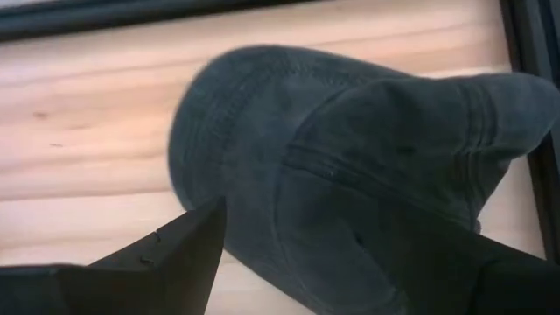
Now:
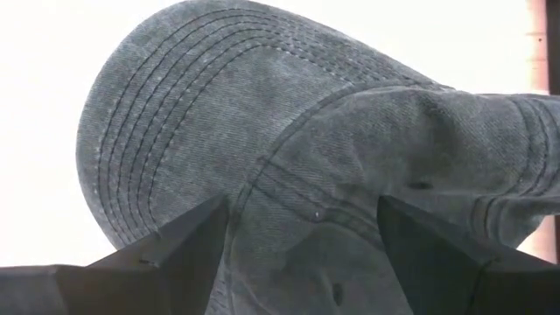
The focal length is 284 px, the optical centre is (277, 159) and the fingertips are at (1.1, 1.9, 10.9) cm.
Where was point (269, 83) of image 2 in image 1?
[287, 95]
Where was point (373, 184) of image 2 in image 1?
[367, 148]
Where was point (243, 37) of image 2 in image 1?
[265, 69]
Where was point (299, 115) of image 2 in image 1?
[310, 112]
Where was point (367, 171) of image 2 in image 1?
[362, 140]
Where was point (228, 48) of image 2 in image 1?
[256, 78]
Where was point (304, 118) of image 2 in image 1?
[313, 113]
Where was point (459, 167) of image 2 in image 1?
[427, 132]
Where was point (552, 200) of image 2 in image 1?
[506, 147]
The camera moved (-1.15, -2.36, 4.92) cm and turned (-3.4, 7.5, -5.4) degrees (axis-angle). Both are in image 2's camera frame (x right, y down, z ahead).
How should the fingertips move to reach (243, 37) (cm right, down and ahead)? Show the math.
In image 1: (265, 69)
Lens distortion: small
With the camera's turn undone = (265, 69) rotated by (3.4, -7.5, 5.4) degrees = (236, 46)
Parallax in y = 46 - 37 = 9 px, too small to triangulate
Depth: about 11.3 cm
Right of the camera = (x - centre x) * depth / focal length = (243 - 277) * 11.3 / 284 = -1.4 cm
Down from the camera = (y - centre y) * depth / focal length = (37 - 159) * 11.3 / 284 = -4.9 cm
Offset = (right, down, depth) - fingertips = (-1.4, -4.9, 11.3) - (1.1, 1.9, 10.9) = (-2.5, -6.8, 0.4) cm
Between the fingers? no
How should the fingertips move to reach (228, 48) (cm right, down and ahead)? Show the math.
In image 1: (256, 78)
Lens distortion: small
With the camera's turn undone = (256, 78) rotated by (3.4, -7.5, 5.4) degrees = (226, 54)
Parallax in y = 54 - 48 = 6 px, too small to triangulate
Depth: about 11.2 cm
Right of the camera = (x - centre x) * depth / focal length = (228 - 277) * 11.2 / 284 = -1.9 cm
Down from the camera = (y - centre y) * depth / focal length = (48 - 159) * 11.2 / 284 = -4.4 cm
Offset = (right, down, depth) - fingertips = (-1.9, -4.4, 11.2) - (1.1, 1.9, 10.9) = (-3.0, -6.3, 0.3) cm
Between the fingers? no
